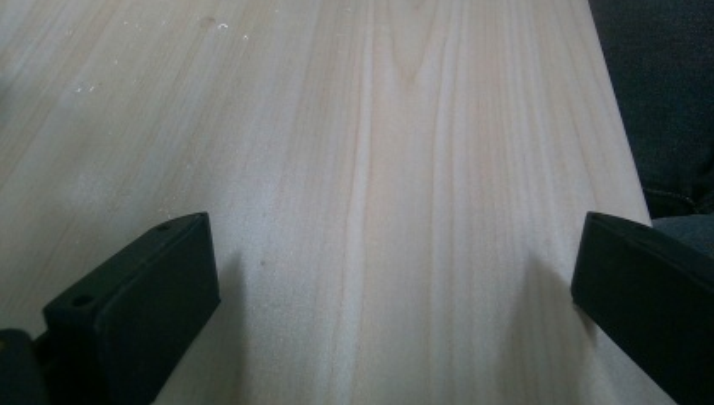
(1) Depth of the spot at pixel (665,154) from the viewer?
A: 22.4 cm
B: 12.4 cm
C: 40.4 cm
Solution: A
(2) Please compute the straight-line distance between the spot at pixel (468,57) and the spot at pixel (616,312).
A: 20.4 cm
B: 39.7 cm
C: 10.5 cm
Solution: C
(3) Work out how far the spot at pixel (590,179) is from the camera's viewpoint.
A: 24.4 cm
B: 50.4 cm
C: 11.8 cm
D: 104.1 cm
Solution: C
